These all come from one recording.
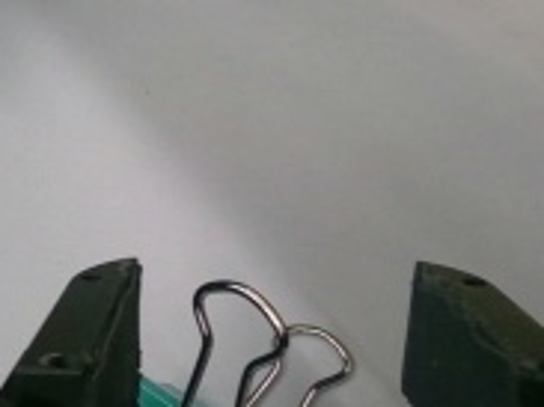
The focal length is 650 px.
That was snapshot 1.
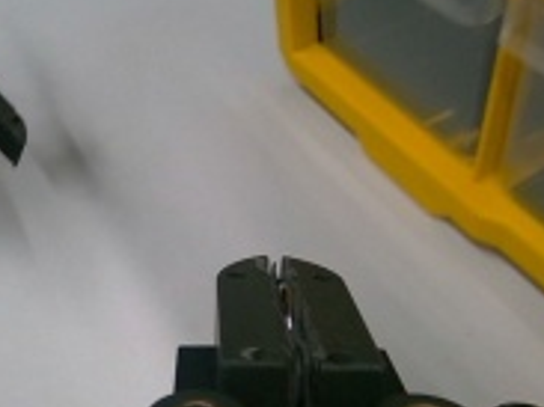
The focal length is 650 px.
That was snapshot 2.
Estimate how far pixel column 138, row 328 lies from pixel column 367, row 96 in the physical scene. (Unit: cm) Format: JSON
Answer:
{"result_cm": 14.7}
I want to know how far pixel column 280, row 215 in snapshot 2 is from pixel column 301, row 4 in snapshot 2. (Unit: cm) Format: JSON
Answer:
{"result_cm": 10.4}
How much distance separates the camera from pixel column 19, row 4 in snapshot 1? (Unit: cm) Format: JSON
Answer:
{"result_cm": 24.4}
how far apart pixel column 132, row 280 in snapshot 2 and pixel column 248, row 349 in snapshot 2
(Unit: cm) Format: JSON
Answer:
{"result_cm": 20.3}
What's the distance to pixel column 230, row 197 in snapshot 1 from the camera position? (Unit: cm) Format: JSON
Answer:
{"result_cm": 16.8}
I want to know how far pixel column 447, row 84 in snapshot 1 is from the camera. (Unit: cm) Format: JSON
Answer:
{"result_cm": 17.9}
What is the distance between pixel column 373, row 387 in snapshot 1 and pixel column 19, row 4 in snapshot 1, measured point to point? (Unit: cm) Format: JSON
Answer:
{"result_cm": 19.8}
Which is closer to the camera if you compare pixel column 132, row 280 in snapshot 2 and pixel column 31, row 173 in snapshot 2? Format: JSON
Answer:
{"result": "pixel column 132, row 280 in snapshot 2"}
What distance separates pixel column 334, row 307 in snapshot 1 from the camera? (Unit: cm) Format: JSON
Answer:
{"result_cm": 14.4}
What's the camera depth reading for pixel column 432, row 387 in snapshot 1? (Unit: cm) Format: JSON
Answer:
{"result_cm": 9.2}
